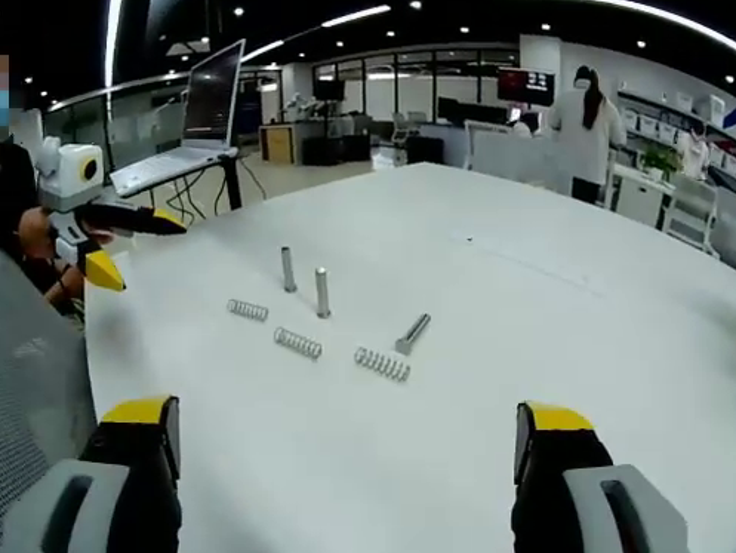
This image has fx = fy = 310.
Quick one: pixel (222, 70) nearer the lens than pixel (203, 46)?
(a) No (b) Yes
(b) Yes
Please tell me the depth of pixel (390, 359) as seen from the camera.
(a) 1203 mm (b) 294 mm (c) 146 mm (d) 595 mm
(b) 294 mm
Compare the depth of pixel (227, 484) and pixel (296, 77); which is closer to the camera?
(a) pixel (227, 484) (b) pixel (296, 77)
(a) pixel (227, 484)
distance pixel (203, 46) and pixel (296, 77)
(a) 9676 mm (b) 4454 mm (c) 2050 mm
(c) 2050 mm
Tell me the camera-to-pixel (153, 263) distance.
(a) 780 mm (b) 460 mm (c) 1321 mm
(b) 460 mm
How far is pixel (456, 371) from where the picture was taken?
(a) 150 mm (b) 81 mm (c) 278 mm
(c) 278 mm
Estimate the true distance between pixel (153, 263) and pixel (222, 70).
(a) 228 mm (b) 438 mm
(b) 438 mm
